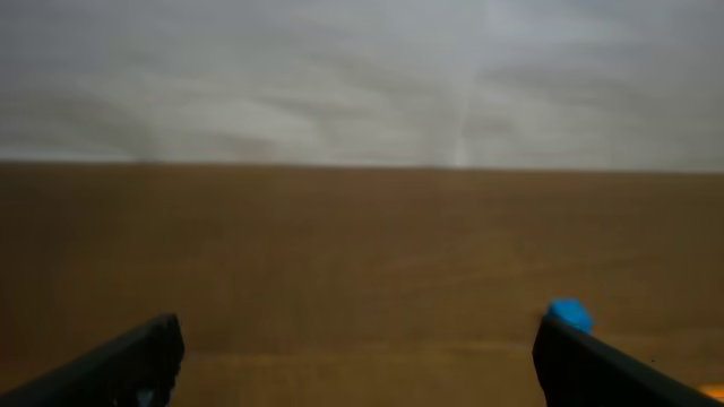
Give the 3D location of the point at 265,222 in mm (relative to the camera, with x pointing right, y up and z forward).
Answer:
(-112, -23, 466)

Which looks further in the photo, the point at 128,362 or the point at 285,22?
the point at 285,22

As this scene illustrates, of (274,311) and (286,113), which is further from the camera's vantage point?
(286,113)

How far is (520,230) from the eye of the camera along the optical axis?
1.604ft

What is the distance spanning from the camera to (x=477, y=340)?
32.0 cm

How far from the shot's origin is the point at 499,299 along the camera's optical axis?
36.9cm

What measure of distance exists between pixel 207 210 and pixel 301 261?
166 mm

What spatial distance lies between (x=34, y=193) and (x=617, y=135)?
36.88 inches

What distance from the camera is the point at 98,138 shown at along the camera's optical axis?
0.567m

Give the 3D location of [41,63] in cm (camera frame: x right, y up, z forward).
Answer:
(-43.5, 19.6, 50.6)

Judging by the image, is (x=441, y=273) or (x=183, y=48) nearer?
(x=441, y=273)

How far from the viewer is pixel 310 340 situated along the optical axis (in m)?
0.310

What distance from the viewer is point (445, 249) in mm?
440

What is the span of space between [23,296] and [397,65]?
53.1 centimetres

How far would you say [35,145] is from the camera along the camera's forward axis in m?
0.560

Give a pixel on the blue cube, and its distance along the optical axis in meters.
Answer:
(568, 313), 0.326 meters

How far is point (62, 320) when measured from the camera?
1.017ft

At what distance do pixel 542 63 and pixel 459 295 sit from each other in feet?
1.426
